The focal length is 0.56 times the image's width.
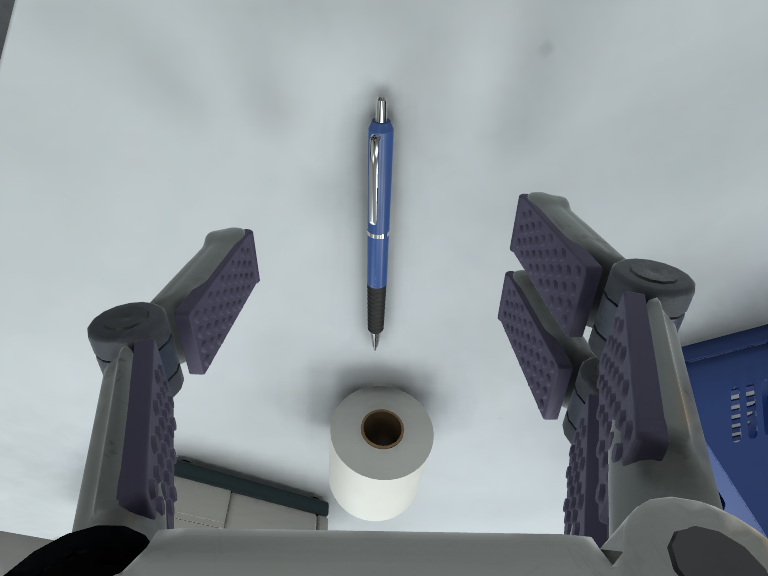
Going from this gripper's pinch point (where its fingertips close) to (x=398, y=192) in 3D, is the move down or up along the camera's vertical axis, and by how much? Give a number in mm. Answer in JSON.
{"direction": "up", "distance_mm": 39}

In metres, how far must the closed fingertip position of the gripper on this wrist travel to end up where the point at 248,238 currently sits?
0.04

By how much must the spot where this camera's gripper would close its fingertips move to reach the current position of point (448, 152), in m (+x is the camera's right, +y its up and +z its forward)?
(0.027, 0.053, 0.052)

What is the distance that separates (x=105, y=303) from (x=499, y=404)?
25.0 cm

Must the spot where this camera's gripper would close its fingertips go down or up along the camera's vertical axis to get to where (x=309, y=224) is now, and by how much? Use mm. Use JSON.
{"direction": "up", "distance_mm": 26}

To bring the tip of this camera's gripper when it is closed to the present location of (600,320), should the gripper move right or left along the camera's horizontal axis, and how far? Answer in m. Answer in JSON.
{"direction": "right", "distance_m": 0.046}

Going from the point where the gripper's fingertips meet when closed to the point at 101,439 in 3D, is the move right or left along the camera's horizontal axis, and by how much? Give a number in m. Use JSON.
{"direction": "left", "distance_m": 0.044}

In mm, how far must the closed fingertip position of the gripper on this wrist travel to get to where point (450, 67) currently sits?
87

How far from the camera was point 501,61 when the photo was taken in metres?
0.16

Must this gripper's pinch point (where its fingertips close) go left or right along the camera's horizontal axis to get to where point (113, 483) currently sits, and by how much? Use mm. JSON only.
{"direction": "left", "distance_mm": 36}

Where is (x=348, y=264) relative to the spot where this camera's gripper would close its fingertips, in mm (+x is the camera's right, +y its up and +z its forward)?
(-17, 9, 89)

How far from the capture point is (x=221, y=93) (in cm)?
16.3

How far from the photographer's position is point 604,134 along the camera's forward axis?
0.18 metres

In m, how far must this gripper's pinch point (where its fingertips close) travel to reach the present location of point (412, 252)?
0.09

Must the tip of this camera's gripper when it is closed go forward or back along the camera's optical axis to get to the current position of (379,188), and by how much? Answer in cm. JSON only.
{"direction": "forward", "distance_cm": 5.1}

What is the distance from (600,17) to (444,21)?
0.178 ft

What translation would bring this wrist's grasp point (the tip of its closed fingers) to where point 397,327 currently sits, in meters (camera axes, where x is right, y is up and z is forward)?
(0.008, -0.026, 0.121)

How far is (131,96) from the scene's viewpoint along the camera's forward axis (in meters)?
0.16

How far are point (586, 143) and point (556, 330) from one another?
10.6 centimetres

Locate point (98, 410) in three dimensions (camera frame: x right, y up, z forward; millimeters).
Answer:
(-51, -22, 78)
